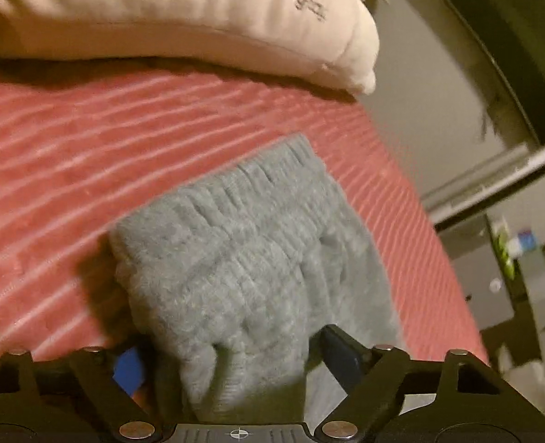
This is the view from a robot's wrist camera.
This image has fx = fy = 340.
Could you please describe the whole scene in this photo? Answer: A crumpled grey piece of fabric lies on a red, ribbed surface, with a puffy cream-coloured item at the top left. The dark jaws of a gripper reach in from the bottom edge. The background at the upper right is blurry, with pale and dark shapes.
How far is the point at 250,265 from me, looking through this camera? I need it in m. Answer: 0.137 meters
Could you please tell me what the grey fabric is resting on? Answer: A red, ribbed surface
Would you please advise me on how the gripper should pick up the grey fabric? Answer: Please pinch a raised fold of the fabric gently and lift it slowly, so that the red surface beneath isn't caught as well.
